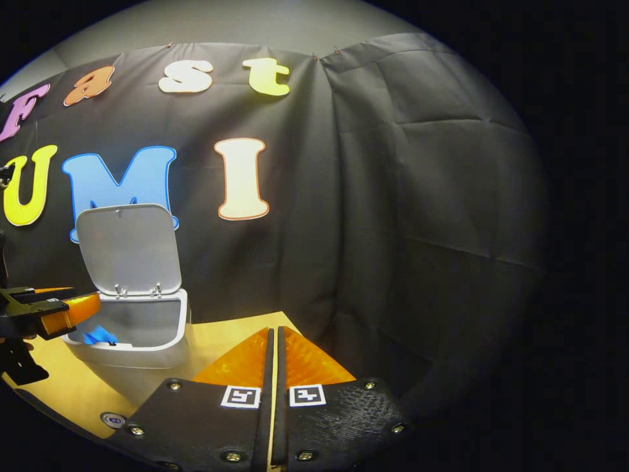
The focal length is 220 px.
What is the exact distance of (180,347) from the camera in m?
0.194

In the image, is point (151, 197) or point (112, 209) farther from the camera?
point (151, 197)

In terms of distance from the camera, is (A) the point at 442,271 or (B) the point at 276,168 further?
(B) the point at 276,168

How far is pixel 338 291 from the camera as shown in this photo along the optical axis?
0.846 metres

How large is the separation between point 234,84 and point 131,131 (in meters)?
0.392

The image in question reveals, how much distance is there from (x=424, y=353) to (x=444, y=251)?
1.302ft

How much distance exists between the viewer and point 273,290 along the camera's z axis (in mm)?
746

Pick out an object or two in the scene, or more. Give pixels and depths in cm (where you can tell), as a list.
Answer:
- black cloth wall (419, 197): 55.5 cm
- desktop (149, 341)

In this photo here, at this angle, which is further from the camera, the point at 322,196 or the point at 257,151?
the point at 322,196

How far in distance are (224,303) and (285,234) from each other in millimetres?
352

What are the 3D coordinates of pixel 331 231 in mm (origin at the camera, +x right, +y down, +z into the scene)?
(66, -18, 789)

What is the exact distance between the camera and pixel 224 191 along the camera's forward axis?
0.576m

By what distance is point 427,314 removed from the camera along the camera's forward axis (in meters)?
0.556

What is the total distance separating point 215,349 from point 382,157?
34.08 inches

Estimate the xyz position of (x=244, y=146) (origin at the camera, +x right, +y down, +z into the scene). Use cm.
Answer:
(-20.9, -32.4, 58.2)

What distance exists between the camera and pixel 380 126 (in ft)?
1.957

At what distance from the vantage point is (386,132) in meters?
0.585

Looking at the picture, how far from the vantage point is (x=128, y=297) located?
0.872 ft
